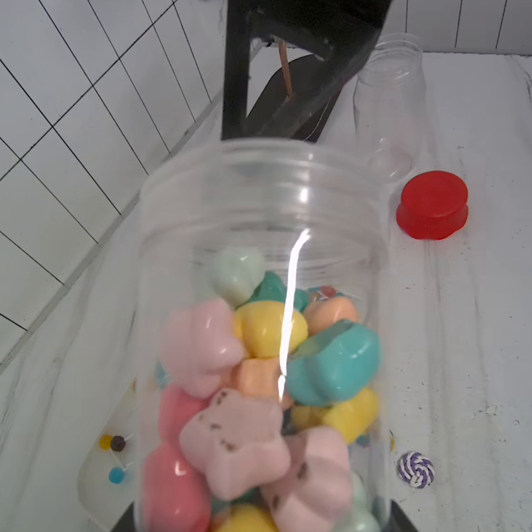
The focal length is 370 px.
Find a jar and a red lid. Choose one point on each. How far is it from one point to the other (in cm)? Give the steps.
Jar: at (263, 506), depth ~ 6.3 cm
Red lid: at (432, 211), depth ~ 37.6 cm
Offset in the image plane ~ 21.4 cm
Depth offset = 37.6 - 6.3 = 31.3 cm
Straight-line distance = sqrt(offset in the image plane**2 + depth offset**2) = sqrt(21.4**2 + 31.3**2) = 37.9 cm
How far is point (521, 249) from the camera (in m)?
0.362
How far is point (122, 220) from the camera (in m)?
0.538
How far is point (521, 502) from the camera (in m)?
0.270
